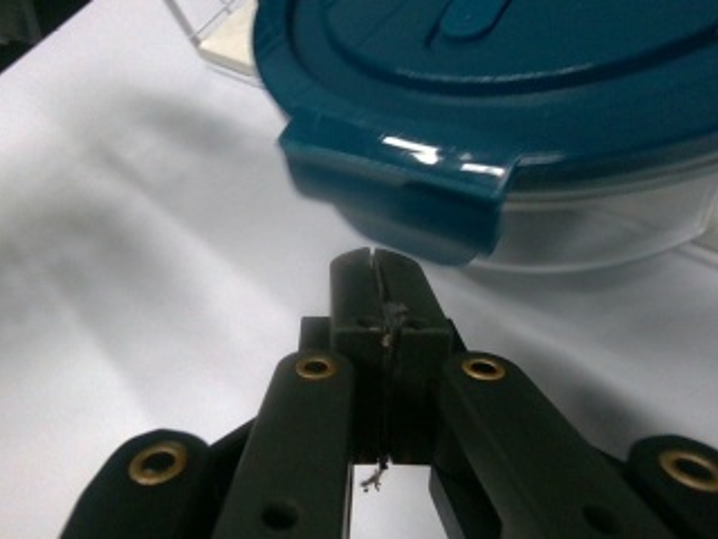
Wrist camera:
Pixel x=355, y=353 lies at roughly 8 cm from the camera.
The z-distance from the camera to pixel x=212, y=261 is 20 cm.
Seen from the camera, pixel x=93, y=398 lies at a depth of 18 cm.
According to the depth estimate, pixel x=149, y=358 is 19 cm from the camera.
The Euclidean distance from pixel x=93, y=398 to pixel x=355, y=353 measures 15 cm.
